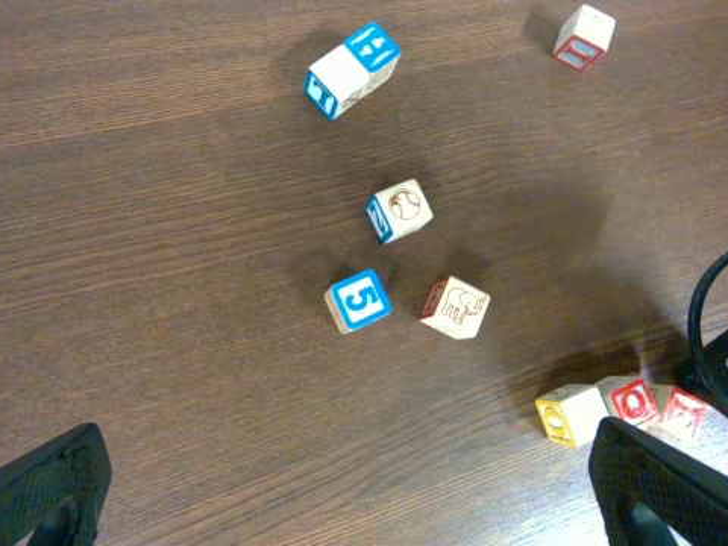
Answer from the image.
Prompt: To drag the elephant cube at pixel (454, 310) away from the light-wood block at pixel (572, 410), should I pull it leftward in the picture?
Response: yes

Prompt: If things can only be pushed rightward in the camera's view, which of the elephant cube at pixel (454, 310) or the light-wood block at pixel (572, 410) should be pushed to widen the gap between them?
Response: the light-wood block

